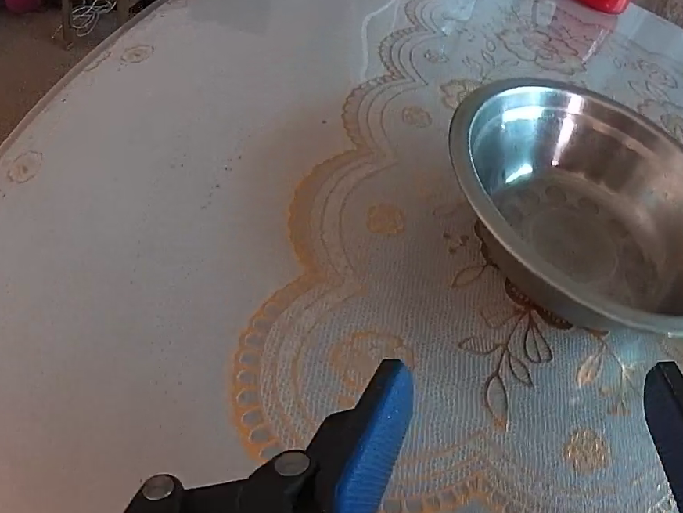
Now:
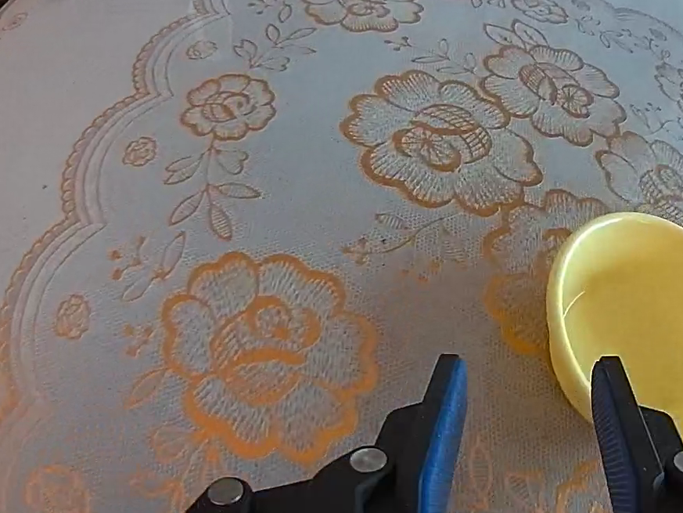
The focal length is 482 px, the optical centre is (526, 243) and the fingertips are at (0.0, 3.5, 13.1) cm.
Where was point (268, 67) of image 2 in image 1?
[496, 82]
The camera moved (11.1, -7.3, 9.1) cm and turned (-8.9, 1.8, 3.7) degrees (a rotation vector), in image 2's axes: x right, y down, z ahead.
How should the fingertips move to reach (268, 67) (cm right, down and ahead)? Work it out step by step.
Same point in image 1: (496, 82)
Lens distortion: too large to triangulate
Estimated depth ≈ 24.5 cm
Right of the camera ≈ -15.4 cm
Down from the camera ≈ -10.5 cm
Offset = (right, down, depth) − fingertips = (-15.4, -10.5, 24.5) − (0.0, 3.5, 13.1) = (-15.4, -14.0, 11.4) cm
Between the fingers? no
